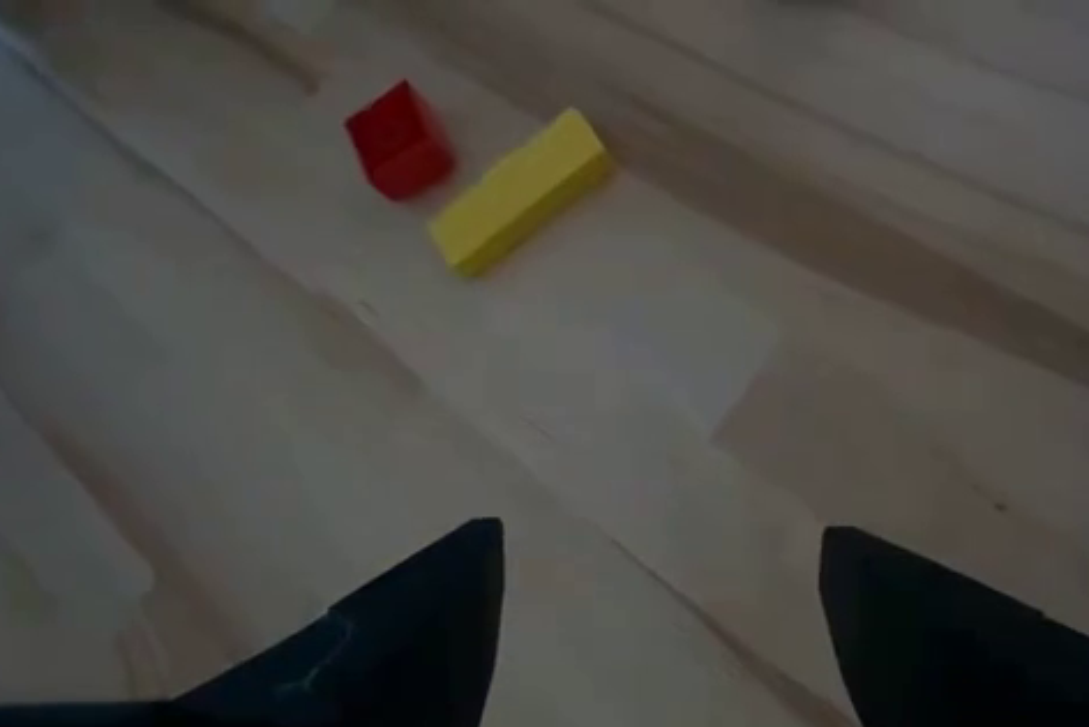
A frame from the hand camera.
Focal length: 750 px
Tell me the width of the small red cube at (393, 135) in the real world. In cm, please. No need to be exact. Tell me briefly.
The small red cube at (393, 135) is roughly 3cm across.
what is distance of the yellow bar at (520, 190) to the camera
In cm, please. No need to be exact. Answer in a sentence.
From the viewpoint of this photo, the yellow bar at (520, 190) is 28cm away.
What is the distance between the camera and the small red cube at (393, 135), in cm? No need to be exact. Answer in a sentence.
In this image, the depth of the small red cube at (393, 135) is roughly 29cm.
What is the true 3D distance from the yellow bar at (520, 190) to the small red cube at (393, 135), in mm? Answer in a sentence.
A straight line from the yellow bar at (520, 190) to the small red cube at (393, 135) would be 59mm long.
